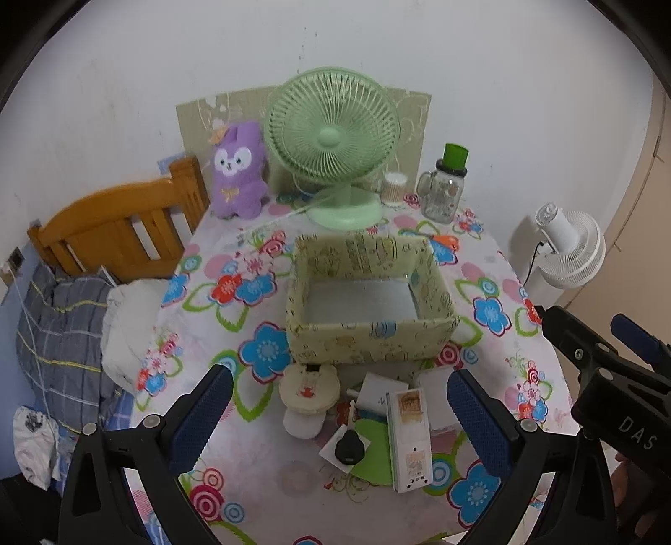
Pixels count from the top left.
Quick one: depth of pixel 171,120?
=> approx. 41.9 cm
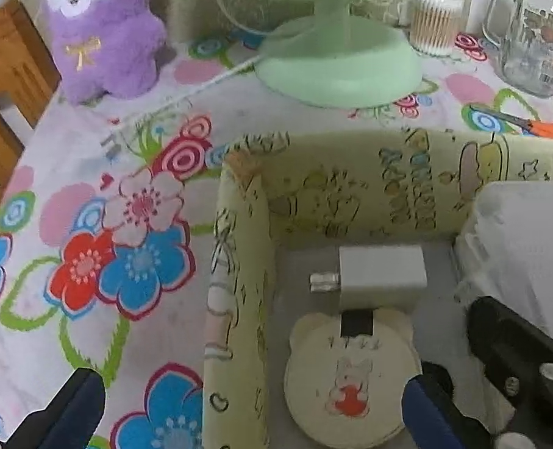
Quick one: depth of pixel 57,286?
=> approx. 24.9 cm
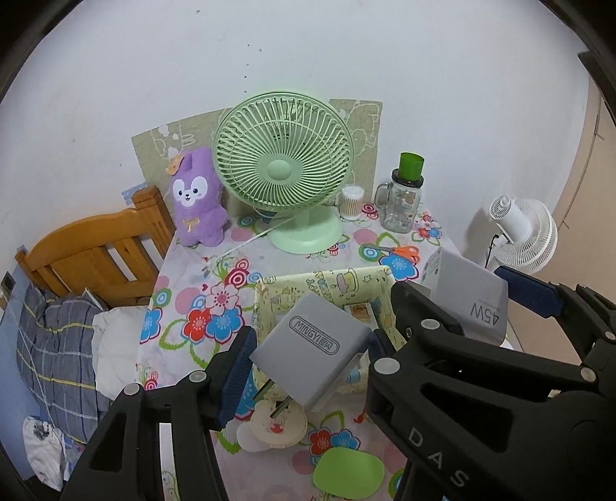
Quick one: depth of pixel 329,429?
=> approx. 27.4 cm
